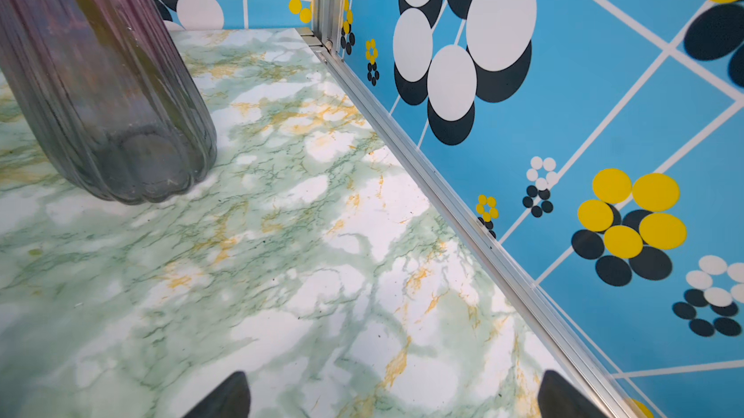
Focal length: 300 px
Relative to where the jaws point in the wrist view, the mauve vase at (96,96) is 7.0 centimeters up.
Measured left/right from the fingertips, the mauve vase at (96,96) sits 17.6 centimeters to the left.
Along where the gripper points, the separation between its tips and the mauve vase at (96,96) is 12.6 centimeters.
